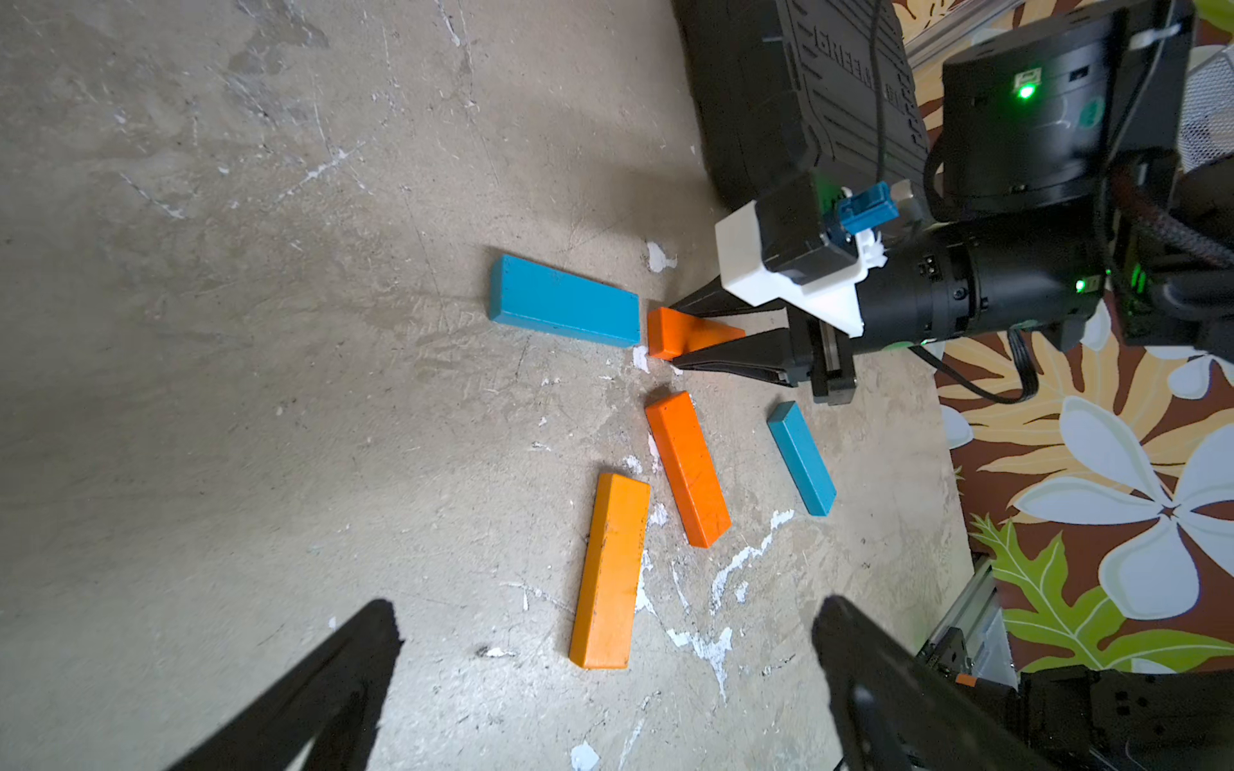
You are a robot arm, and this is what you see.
How far off is the orange block seen at (x=623, y=496) from the orange bar seen at (x=679, y=333)? A rough figure will do. 11 centimetres
Would a 1 centimetre slot accommodate the orange block seen at (x=623, y=496) widthwise? Nope
Tell me the distance from the camera to the orange block seen at (x=623, y=496). A rough figure will do. 23 centimetres
